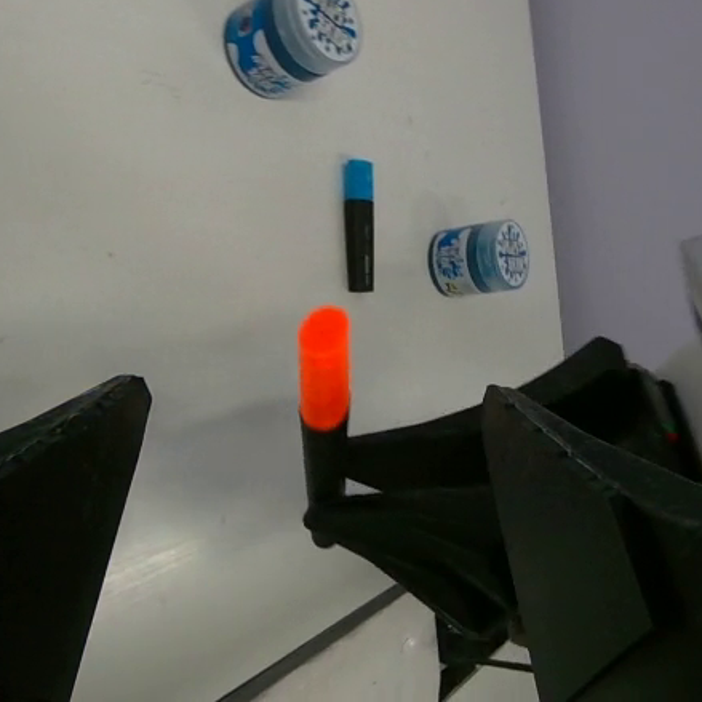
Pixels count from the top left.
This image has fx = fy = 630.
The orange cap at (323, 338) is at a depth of 19.4 cm.
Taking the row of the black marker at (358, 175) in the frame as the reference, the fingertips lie below it.
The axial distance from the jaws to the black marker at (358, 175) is 32.6 cm.
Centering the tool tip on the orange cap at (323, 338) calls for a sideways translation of 0.2 cm right.
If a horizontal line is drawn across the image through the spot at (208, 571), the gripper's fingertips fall above it.
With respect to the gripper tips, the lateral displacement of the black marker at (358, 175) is 2.2 cm right.
